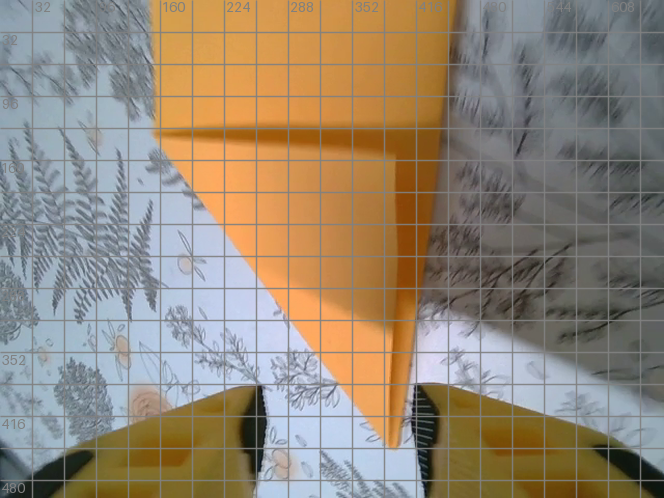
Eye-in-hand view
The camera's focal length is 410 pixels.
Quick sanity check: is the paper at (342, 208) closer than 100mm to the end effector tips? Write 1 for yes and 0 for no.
1
